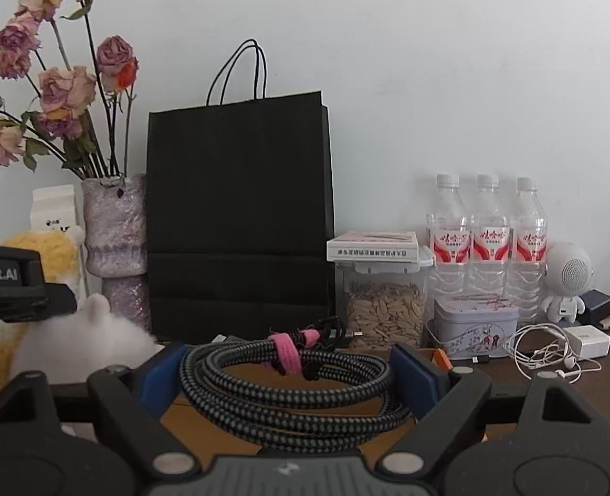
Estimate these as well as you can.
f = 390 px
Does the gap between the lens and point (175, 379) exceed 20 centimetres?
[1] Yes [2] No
2
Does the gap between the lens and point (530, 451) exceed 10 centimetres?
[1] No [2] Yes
1
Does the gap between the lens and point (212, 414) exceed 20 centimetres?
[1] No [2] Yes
1
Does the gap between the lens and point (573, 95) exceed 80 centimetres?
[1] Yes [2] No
2
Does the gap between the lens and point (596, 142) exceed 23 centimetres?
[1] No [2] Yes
2
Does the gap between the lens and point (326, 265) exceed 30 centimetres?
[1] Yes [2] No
1
